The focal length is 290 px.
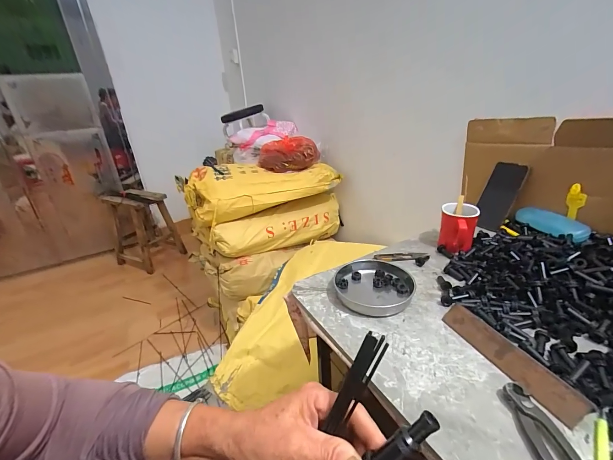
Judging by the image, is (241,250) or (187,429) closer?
(187,429)

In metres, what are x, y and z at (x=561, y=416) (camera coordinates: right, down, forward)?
(0.282, 0.206, 0.325)

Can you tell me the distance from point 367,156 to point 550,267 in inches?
38.14

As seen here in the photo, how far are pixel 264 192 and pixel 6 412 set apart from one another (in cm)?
104.2

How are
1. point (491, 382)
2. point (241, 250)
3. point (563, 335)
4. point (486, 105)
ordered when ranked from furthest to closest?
point (241, 250) > point (486, 105) > point (563, 335) > point (491, 382)

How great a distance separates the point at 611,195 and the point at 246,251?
1.09m

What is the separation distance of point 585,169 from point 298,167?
970 mm

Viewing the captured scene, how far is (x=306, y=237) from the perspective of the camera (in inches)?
54.47

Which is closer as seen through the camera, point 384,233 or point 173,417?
point 173,417

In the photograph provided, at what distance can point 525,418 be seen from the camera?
1.058ft

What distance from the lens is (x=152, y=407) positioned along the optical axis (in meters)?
0.28

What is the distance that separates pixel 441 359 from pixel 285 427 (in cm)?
26.6

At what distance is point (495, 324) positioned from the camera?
43.9 cm

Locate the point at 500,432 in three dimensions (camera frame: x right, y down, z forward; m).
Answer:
(0.211, 0.220, 0.319)

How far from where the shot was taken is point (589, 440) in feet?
1.01

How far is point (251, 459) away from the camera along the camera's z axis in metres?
0.23

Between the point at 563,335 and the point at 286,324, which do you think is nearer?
the point at 563,335

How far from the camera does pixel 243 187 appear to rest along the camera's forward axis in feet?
4.02

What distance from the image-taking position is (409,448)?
0.674ft

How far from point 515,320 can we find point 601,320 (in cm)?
11.5

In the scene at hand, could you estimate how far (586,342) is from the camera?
16.45 inches

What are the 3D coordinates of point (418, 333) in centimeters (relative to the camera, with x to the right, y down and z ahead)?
(17.2, 15.8, 45.0)

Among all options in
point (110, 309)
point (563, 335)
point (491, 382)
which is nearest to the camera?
point (491, 382)
